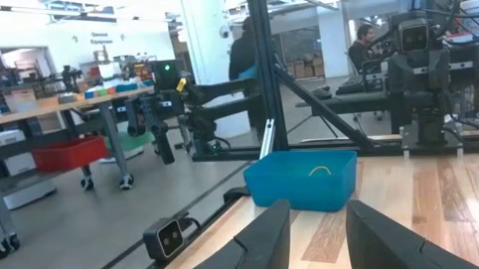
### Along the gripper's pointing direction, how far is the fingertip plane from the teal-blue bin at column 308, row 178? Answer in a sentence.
In the pointing direction, the distance still to close between the jaws and the teal-blue bin at column 308, row 178 is 37.7 centimetres.

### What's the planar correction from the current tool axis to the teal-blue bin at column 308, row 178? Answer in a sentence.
Aligning the claw with the teal-blue bin at column 308, row 178 in gripper coordinates takes 1.9 centimetres right and 16.0 centimetres down.

